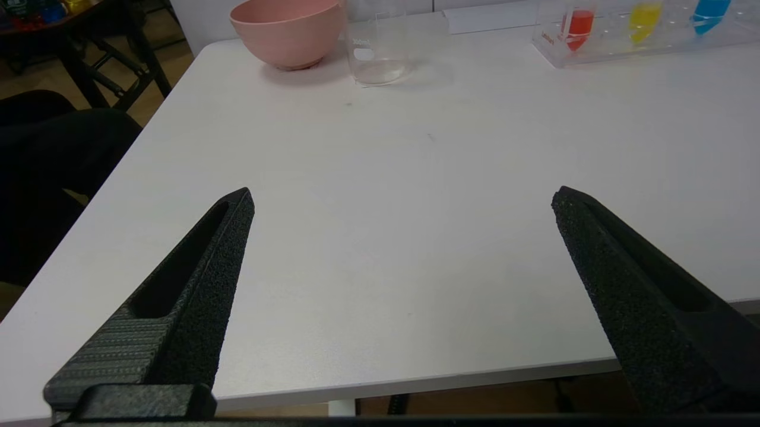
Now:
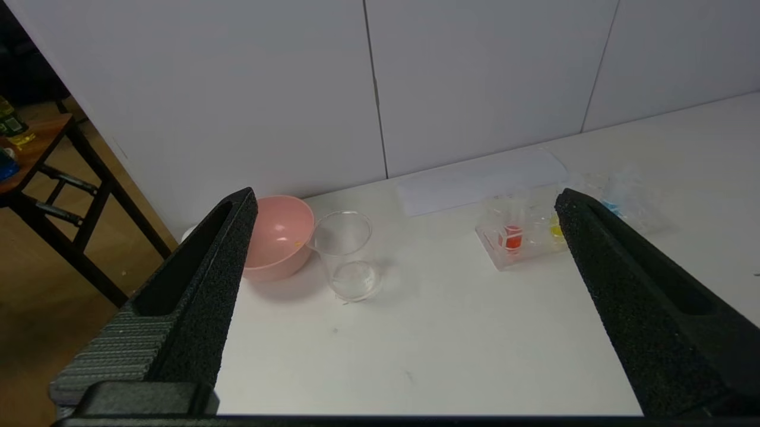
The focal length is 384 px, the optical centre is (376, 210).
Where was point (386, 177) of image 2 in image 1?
[432, 10]
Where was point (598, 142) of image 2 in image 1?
out of view
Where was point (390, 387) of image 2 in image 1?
[405, 147]
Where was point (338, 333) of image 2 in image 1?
[352, 107]
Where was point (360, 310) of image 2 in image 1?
[382, 92]
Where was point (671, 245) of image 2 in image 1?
out of view
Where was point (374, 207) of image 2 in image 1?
[414, 26]
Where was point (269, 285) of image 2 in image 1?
[285, 74]
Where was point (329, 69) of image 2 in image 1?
out of view
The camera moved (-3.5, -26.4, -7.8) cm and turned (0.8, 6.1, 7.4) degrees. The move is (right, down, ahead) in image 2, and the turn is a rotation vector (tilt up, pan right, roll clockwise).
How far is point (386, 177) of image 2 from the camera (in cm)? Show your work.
In image 1: (432, 10)
Lens distortion: small
Without the rotation = (432, 10) rotated by (-0.8, -6.1, -7.4) degrees = (365, 15)
Disparity in y = 15 - 177 = -162 px
Pixels from centre = 15 - 210 = -195 px
Depth = (focal length · move down - pixels from centre · move ahead) / disparity = (384 · (-26.4) - (-195) · (-7.8)) / (-162) = (-10137.6 - 1521) / (-162) = -11658.6 / (-162) = 72.0 cm
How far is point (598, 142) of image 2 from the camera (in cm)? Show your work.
In image 1: out of view, so can't triangulate
Depth by eye ≈ 69.4 cm
